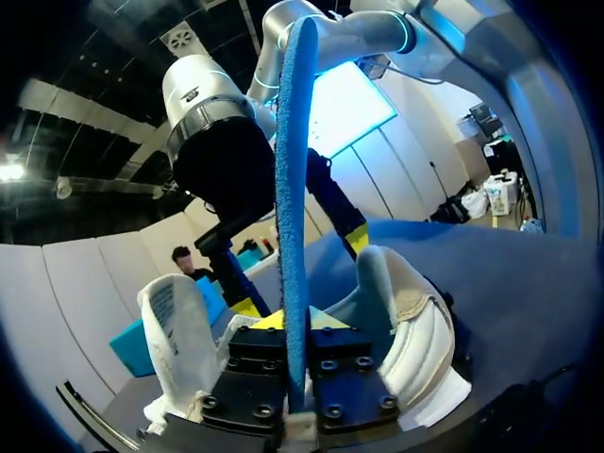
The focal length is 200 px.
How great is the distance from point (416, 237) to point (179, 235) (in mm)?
2951

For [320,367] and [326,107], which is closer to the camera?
[320,367]

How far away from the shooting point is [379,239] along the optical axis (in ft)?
1.55

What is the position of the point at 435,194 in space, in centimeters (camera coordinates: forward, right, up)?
(196.4, 161.4, 43.6)

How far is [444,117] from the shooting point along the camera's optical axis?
75.80 inches

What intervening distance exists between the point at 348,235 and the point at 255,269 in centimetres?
177.7

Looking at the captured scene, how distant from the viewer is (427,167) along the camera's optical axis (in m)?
1.93

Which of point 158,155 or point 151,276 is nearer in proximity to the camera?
point 151,276

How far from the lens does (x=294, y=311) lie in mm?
70

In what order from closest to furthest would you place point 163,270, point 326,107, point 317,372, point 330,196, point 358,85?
point 317,372
point 330,196
point 358,85
point 326,107
point 163,270

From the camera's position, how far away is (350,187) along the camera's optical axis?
2115 mm

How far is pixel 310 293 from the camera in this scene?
1.350ft

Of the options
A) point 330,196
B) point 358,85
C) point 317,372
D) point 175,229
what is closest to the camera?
point 317,372

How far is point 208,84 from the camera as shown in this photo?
0.490 ft

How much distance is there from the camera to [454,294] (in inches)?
6.30

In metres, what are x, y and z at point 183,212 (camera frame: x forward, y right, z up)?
(2.690, -1.795, 0.285)

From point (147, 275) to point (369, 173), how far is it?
2935mm

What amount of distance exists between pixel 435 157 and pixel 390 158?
73.3cm

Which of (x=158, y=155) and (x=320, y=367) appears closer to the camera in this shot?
(x=320, y=367)

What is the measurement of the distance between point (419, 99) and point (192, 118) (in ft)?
9.86

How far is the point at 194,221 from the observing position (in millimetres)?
2670

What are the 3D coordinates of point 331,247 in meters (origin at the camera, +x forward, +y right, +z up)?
(0.670, 0.106, -0.056)

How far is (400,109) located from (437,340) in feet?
8.94
